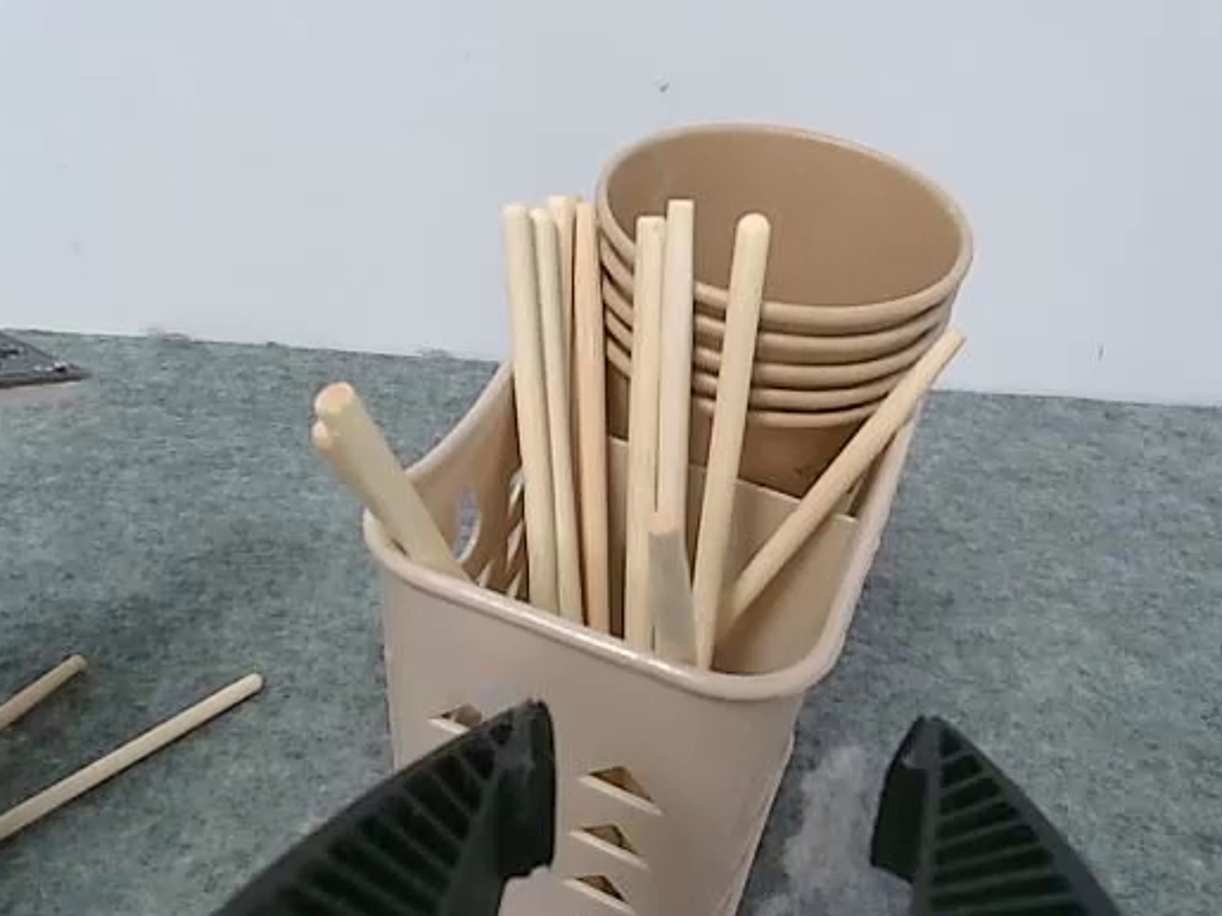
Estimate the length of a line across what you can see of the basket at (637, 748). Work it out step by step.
Physical size ~ 6.9 cm
Edge pixels: (384, 642), (778, 782)
Size in the image = sqrt((778 - 384)**2 + (782 - 642)**2) = 418 px
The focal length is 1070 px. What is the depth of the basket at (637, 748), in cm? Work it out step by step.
Depth = focal length * physical size / size in the image = 1070 * 6.9 / 418 = 17.7 cm
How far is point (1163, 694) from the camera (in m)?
0.378
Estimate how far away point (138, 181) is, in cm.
43.1
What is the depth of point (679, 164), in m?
0.230
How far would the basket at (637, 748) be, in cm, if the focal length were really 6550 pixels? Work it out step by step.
Depth = focal length * physical size / size in the image = 6550 * 6.9 / 418 = 108.1 cm
